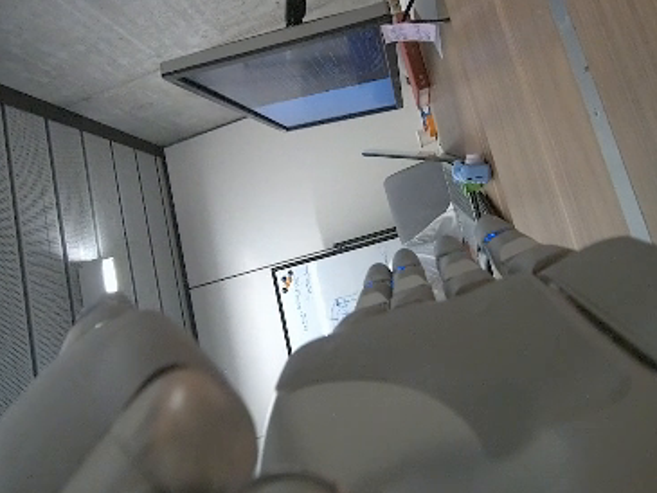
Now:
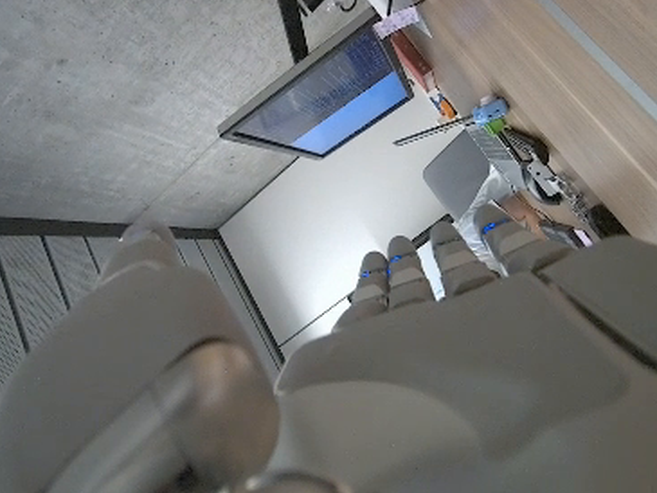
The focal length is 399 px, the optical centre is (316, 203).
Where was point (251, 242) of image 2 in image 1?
[195, 175]
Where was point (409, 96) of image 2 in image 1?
[397, 104]
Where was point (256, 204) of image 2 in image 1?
[211, 139]
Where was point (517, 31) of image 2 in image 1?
[544, 133]
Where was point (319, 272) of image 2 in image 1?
[253, 232]
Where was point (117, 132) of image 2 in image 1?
[68, 4]
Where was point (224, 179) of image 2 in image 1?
[183, 100]
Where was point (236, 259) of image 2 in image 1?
[173, 186]
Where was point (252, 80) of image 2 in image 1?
[244, 10]
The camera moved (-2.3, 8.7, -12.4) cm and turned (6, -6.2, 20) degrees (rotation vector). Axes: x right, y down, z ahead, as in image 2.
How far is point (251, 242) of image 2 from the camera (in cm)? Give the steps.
In image 1: (195, 175)
Lens distortion: small
Corrected for the turn = (195, 175) rotated by (-6, 6.2, -20) degrees = (245, 251)
Parallax in y = 251 - 242 = 9 px, too small to triangulate
Depth: about 279.5 cm
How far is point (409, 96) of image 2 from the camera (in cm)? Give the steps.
In image 1: (397, 104)
Lens distortion: small, but non-square pixels can throw off triangulation
Depth: about 126.5 cm
